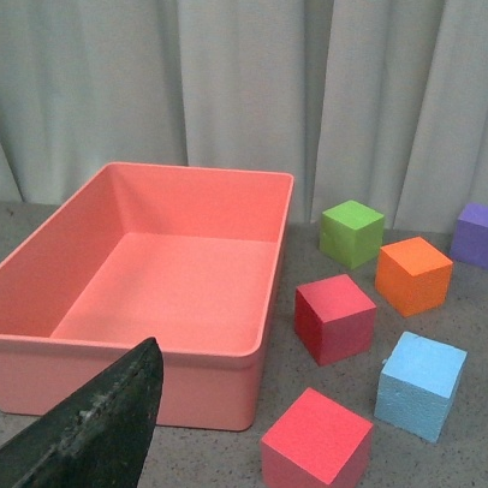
> Measure the width of the light sky-blue foam cube located at (418, 382) from the image. Use cm.
around 5.9 cm
> What is the depth value of the light sky-blue foam cube located at (418, 382)? Use cm.
around 38.8 cm
